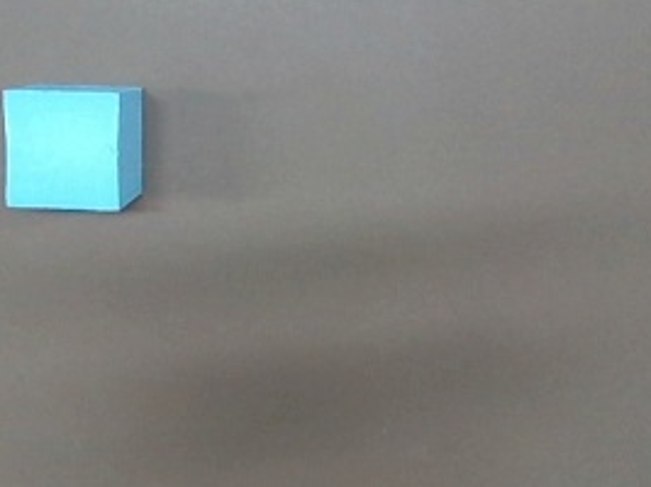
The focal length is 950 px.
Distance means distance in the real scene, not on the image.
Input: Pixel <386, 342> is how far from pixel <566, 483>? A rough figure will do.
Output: 6 inches
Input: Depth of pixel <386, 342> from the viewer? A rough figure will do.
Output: 22 inches
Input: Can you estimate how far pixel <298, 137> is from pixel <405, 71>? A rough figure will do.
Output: 3 inches
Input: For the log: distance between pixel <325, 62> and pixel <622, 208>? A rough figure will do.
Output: 8 inches
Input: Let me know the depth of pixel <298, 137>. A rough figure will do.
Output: 21 inches
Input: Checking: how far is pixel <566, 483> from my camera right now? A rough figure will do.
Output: 23 inches
